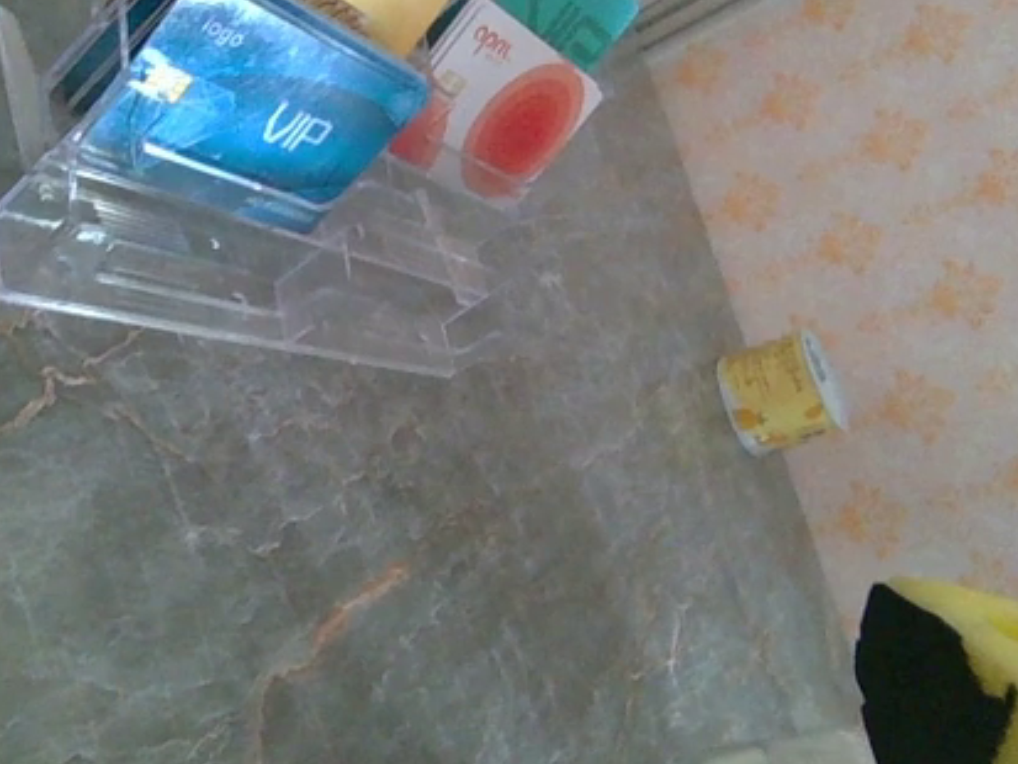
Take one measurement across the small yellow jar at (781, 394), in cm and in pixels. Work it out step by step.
True size ≈ 7.2 cm
Edges: (762, 342), (799, 444)
Size in pixels = √((799 − 762)² + (444 − 342)²) = 109 px
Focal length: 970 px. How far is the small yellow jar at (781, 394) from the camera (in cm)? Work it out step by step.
Depth = focal length × true size ÷ size in pixels = 970 × 7.2 ÷ 109 = 64.1 cm
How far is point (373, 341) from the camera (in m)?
0.343
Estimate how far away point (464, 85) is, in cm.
30.5
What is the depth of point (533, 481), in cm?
40.2
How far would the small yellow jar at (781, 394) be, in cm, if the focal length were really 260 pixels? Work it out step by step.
Depth = focal length × true size ÷ size in pixels = 260 × 7.2 ÷ 109 = 17.2 cm
